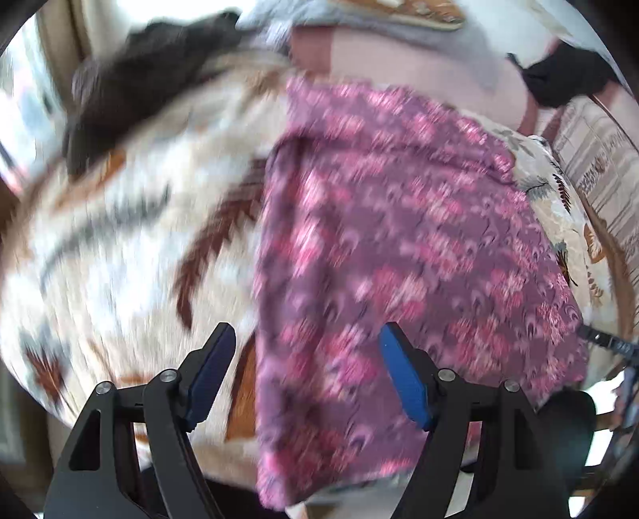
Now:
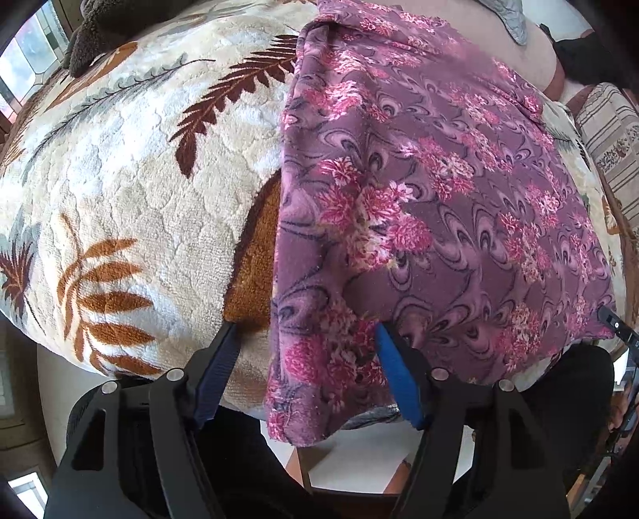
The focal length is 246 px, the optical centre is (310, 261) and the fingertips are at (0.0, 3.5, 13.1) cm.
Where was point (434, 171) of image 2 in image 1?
[385, 306]
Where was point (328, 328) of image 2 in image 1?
[296, 440]
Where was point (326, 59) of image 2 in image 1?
[292, 191]
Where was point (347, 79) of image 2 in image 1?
[310, 218]
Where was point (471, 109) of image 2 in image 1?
[433, 209]
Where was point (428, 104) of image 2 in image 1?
[388, 222]
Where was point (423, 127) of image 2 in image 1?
[380, 255]
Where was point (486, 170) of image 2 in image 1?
[442, 281]
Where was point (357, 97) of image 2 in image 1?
[316, 244]
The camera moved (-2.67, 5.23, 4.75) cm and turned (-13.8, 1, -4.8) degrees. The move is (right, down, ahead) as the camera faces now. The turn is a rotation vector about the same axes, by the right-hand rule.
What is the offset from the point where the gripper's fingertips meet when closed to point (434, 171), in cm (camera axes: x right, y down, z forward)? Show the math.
Match in image 1: (385, 306)
Lens distortion: too large to triangulate
Depth by eye ~ 13.7 cm
Right of the camera ~ 8.1 cm
Down from the camera ~ -5.8 cm
Offset = (right, down, depth) - fingertips = (8.1, -5.8, 13.7) - (0.0, 3.5, 13.1) = (8.1, -9.3, 0.6) cm
Would the fingertips close on that exact spot? no
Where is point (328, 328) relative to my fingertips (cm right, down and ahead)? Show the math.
Match in image 1: (296, 440)
Lens distortion: too large to triangulate
Depth by eye ~ 10.1 cm
Right of the camera = (x - centre x) * depth / focal length = (328 - 310) * 10.1 / 246 = 0.7 cm
Down from the camera = (y - centre y) * depth / focal length = (328 - 261) * 10.1 / 246 = 2.8 cm
Offset = (right, down, depth) - fingertips = (0.7, 2.8, 10.1) - (0.0, 3.5, 13.1) = (0.7, -0.7, -3.0) cm
Would the fingertips close on that exact spot? maybe
